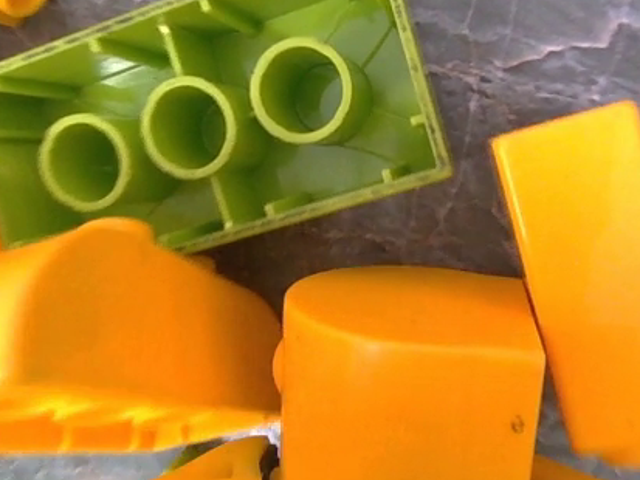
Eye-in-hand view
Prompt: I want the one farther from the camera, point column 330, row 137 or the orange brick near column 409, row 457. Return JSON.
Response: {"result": "point column 330, row 137"}

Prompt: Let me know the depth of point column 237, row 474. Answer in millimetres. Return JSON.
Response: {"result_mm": 82}

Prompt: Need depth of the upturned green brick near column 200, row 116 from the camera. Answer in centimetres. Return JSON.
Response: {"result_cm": 9.5}

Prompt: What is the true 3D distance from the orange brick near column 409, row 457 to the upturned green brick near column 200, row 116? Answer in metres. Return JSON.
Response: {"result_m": 0.061}

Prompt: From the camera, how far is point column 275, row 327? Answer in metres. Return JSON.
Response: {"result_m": 0.099}

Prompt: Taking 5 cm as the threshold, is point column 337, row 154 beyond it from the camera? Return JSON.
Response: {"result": true}

